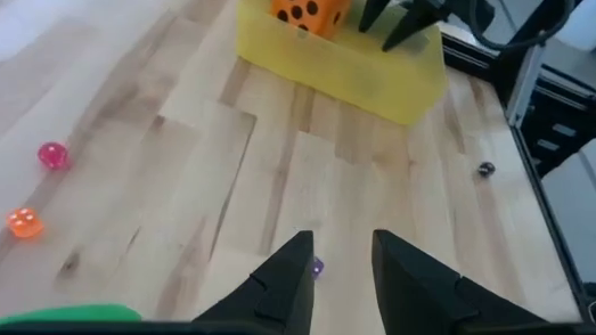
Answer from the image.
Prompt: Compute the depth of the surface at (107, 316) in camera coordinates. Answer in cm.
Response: About 16.2cm.

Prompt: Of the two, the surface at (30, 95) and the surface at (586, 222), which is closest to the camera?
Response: The surface at (30, 95) sits closer.

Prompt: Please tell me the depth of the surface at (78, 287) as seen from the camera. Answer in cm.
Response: The surface at (78, 287) sits about 23.6cm away.

